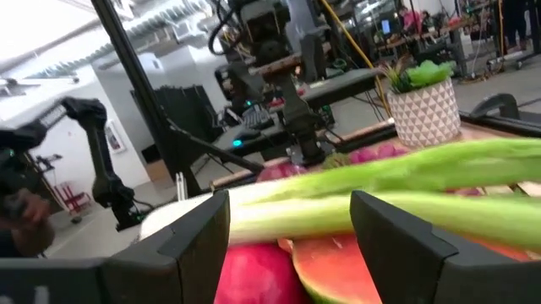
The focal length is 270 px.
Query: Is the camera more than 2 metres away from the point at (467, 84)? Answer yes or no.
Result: Yes
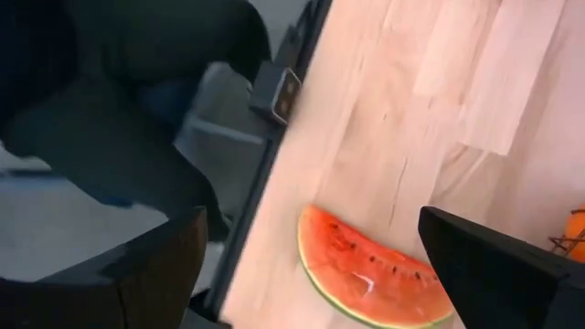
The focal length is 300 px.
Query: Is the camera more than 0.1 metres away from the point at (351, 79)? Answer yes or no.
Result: Yes
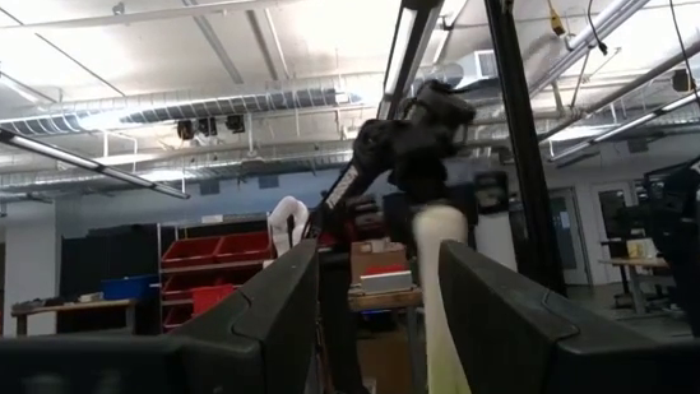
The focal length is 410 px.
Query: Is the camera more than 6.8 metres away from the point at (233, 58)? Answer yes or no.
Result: No
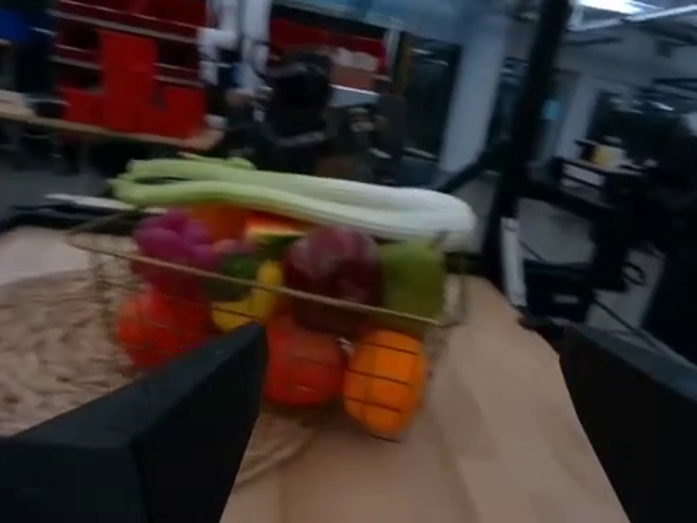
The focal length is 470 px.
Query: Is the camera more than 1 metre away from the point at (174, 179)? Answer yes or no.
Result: No
